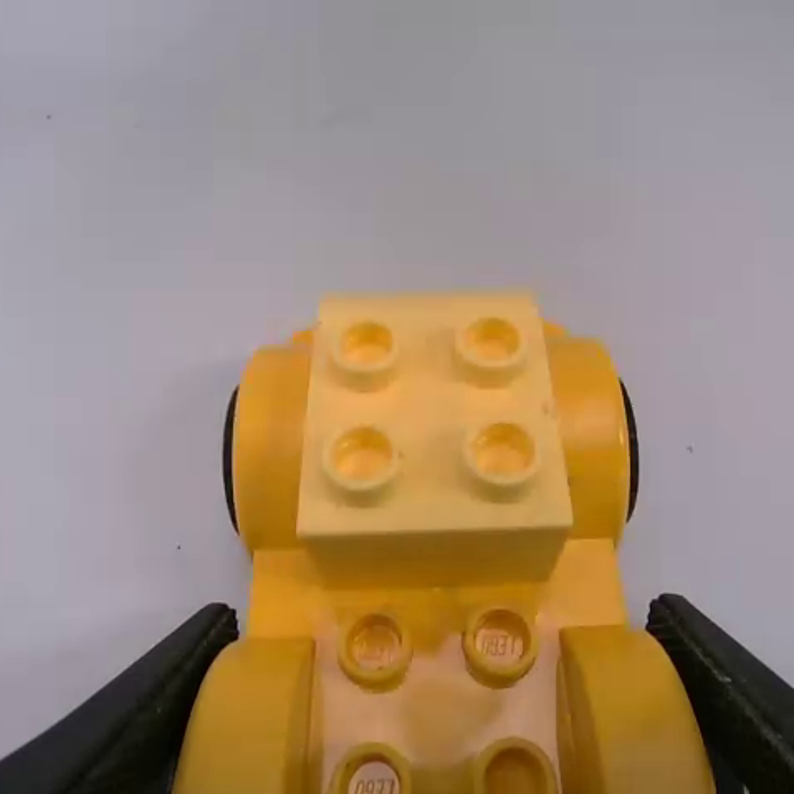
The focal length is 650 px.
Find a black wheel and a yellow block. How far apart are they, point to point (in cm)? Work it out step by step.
Black wheel: at (229, 480), depth: about 9.8 cm
Yellow block: at (434, 483), depth: about 7.8 cm
Offset in the image plane: about 3.1 cm
Depth offset = 9.8 - 7.8 = 2.0 cm
Distance = sqrt(offset in the image plane^2 + depth offset^2) = sqrt(3.1^2 + 2.0^2) = 3.7 cm
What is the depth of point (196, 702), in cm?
7.3
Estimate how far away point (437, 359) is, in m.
0.087
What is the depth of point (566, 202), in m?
0.159
